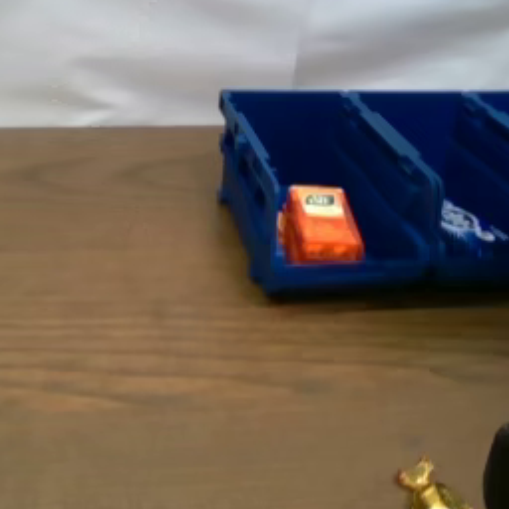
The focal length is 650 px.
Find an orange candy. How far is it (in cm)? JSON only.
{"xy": [319, 231], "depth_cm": 38.9}
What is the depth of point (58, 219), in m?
0.480
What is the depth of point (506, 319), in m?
0.401
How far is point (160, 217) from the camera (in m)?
0.489
